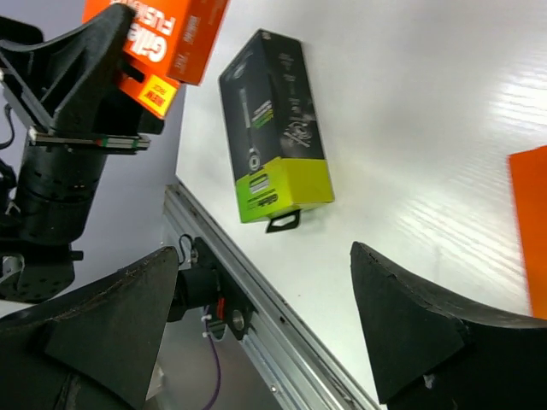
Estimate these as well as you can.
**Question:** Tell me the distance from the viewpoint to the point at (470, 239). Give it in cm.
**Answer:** 23.1 cm

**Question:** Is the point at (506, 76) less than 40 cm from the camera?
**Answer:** Yes

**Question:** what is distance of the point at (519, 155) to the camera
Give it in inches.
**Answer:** 7.3 in

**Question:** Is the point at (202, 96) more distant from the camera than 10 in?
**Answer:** Yes

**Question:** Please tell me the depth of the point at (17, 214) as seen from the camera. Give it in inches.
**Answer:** 10.6 in

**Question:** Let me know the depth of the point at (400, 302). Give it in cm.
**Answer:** 9.0 cm

